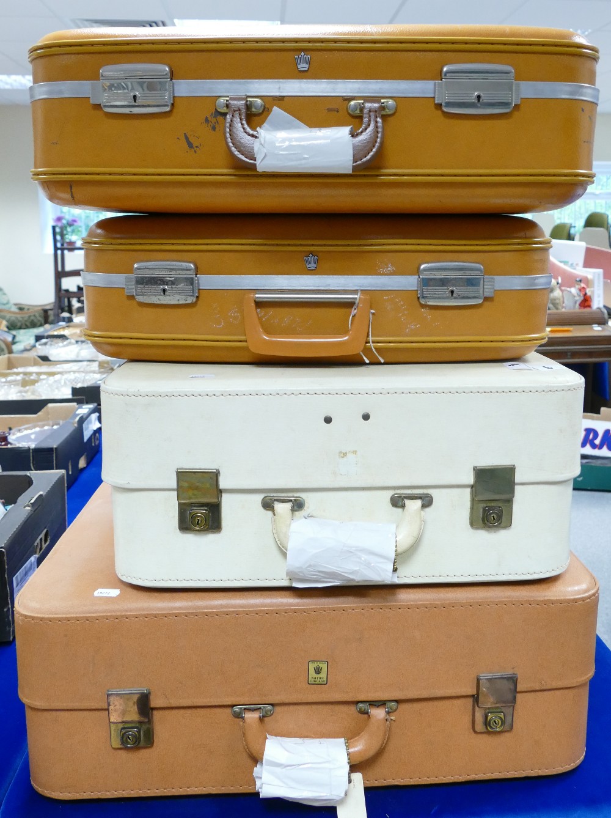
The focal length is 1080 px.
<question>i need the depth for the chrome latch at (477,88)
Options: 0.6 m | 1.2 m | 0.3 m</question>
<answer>1.2 m</answer>
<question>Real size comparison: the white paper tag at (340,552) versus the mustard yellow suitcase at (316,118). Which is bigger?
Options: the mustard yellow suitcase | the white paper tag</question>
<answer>the mustard yellow suitcase</answer>
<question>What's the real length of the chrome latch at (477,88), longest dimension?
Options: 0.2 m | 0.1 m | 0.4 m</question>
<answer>0.1 m</answer>
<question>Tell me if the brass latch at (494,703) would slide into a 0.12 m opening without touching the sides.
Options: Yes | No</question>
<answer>Yes</answer>
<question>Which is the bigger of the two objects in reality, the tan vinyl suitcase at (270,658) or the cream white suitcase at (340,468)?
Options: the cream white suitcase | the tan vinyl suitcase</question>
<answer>the tan vinyl suitcase</answer>
